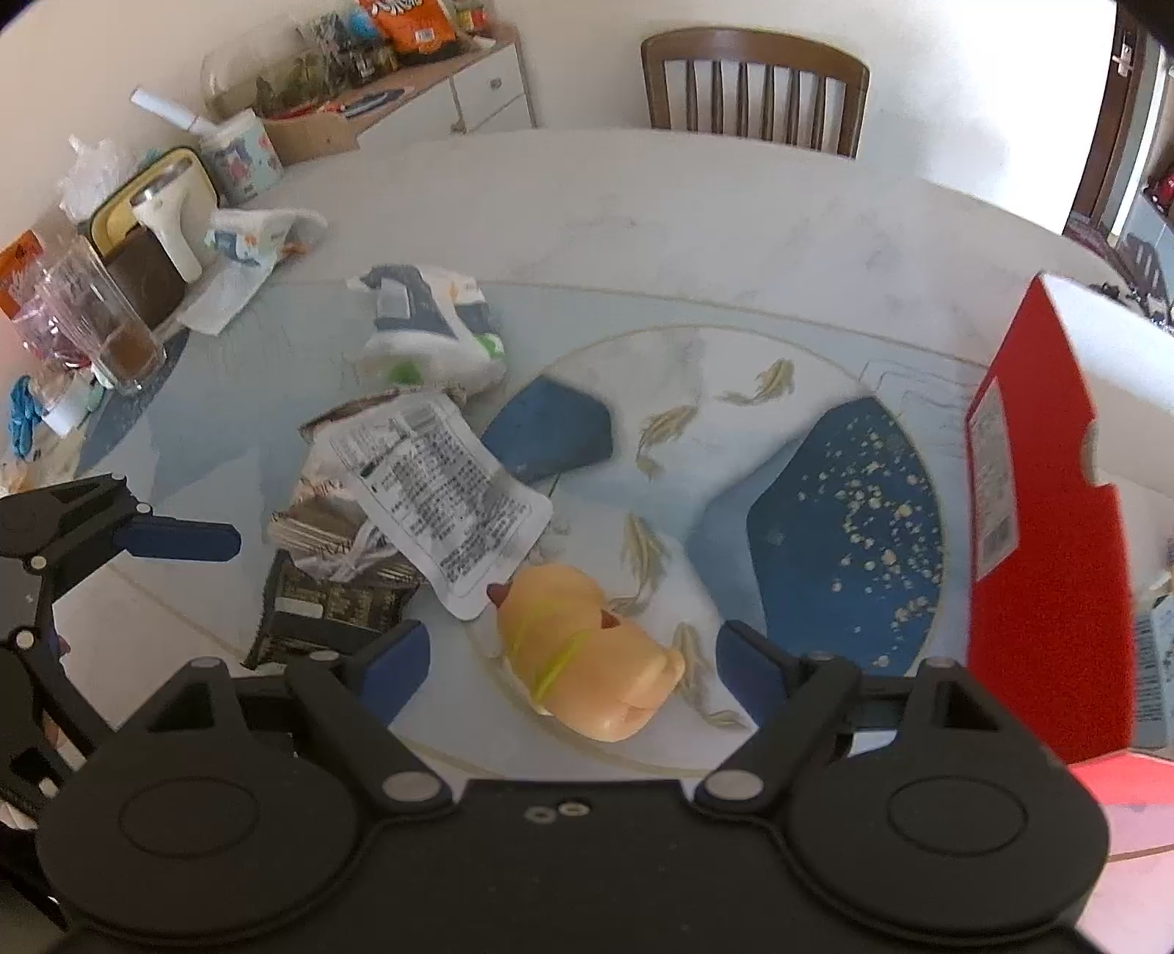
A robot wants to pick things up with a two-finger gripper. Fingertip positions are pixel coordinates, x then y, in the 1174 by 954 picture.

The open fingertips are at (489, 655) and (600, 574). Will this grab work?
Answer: Yes

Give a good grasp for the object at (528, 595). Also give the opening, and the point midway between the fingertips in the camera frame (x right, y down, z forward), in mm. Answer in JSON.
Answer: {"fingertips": [[508, 713], [632, 591]], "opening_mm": 68, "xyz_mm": [-2, 57, 205]}

